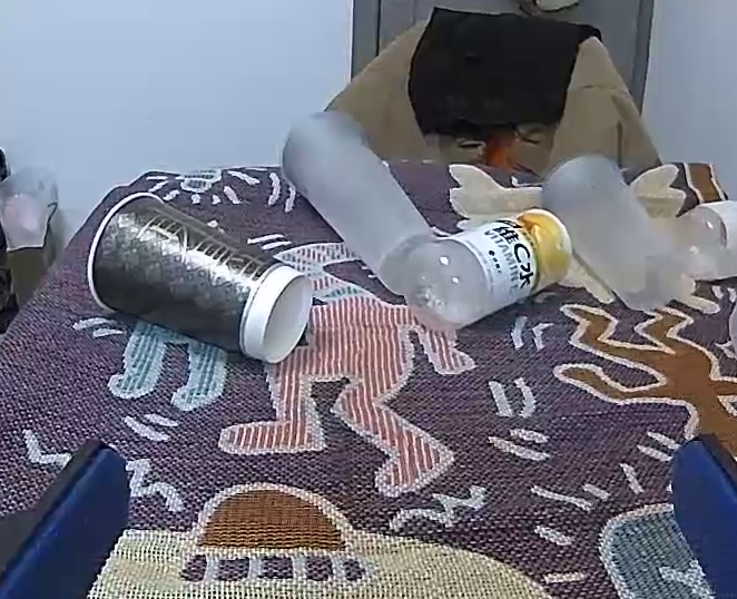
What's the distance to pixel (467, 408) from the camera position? About 0.400 m from the camera.
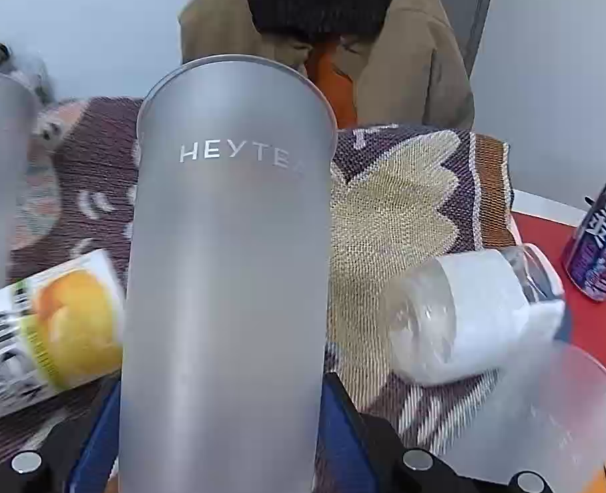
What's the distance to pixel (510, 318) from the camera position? About 0.192 m from the camera.
